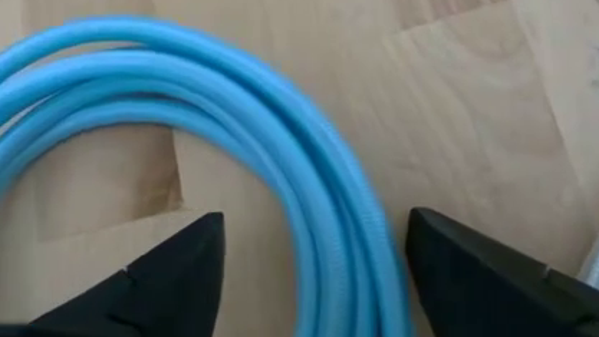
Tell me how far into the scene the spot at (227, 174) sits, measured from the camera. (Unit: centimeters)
Around 10.4 cm.
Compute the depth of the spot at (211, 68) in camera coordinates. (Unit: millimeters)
I'd estimate 96 mm.
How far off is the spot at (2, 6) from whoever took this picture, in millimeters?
111 mm.
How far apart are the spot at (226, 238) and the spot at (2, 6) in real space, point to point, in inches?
About 3.3 in.
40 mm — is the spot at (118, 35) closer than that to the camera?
nope
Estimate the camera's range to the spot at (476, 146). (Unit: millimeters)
About 98 mm.
